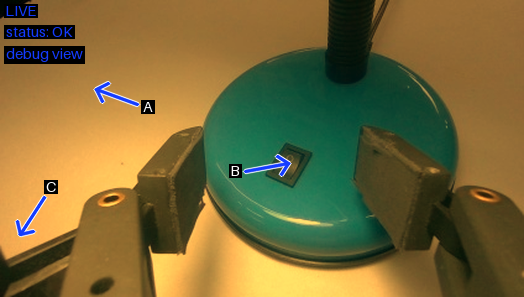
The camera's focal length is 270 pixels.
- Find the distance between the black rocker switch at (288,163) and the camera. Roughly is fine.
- Approximately 129 millimetres.
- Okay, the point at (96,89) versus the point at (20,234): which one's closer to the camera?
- I'd say the point at (20,234).
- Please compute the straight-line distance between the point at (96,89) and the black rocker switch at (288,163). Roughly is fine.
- It comes to 196 millimetres.
